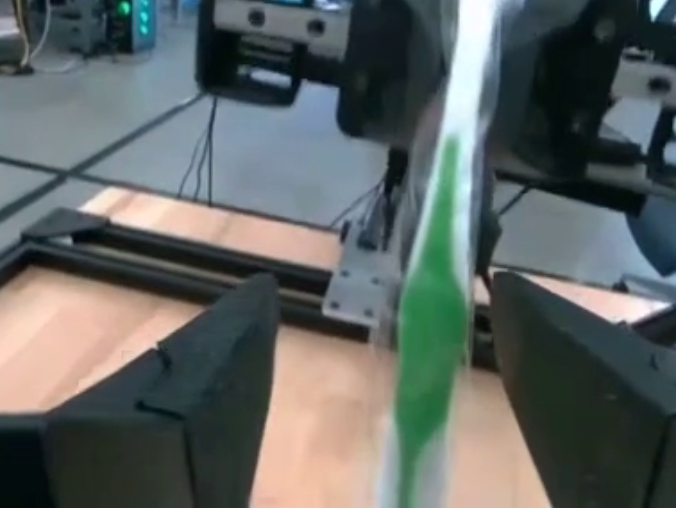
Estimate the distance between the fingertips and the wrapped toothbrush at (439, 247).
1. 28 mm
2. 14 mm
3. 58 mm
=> 1.
